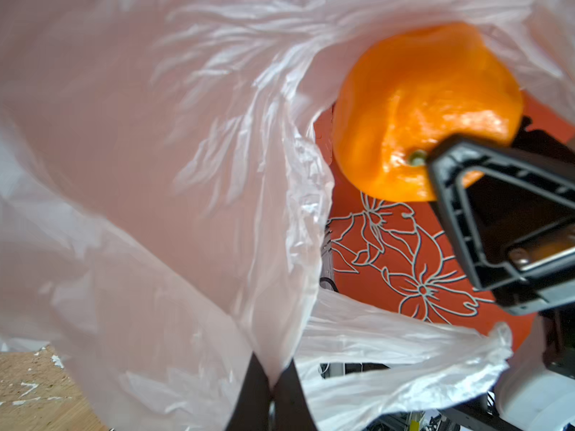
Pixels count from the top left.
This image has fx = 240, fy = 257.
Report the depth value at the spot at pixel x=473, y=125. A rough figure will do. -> Roughly 8 centimetres from the viewpoint.
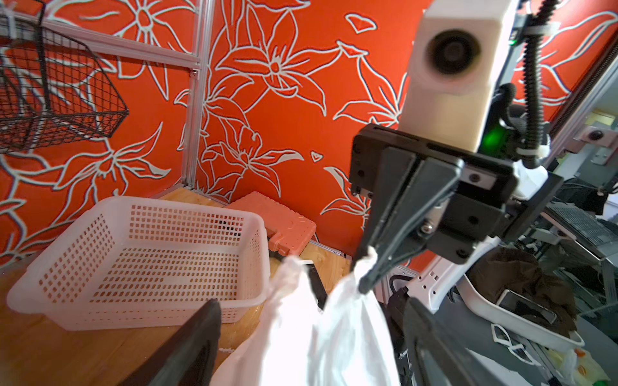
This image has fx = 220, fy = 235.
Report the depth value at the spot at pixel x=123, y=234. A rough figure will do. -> Roughly 50 centimetres from the viewpoint.
